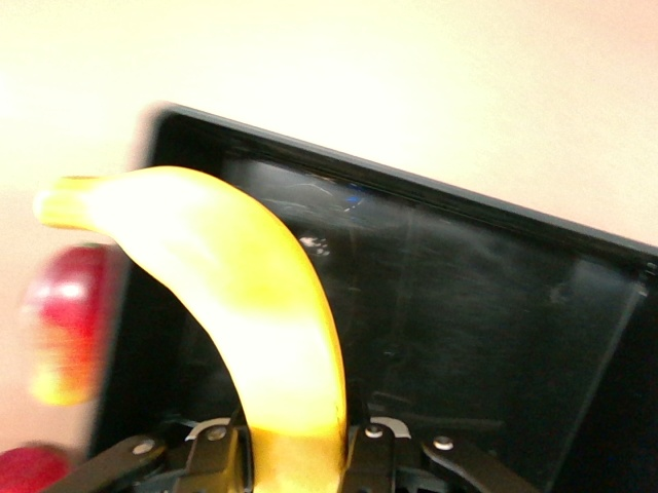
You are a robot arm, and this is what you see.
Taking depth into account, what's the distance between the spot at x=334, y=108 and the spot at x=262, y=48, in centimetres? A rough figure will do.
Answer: 6
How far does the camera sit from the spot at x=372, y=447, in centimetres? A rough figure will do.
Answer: 11
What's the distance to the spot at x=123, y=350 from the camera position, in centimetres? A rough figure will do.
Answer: 22
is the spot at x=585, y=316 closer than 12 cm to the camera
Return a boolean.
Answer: False
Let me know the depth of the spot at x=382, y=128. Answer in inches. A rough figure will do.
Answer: 11
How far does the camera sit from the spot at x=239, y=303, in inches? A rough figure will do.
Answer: 4
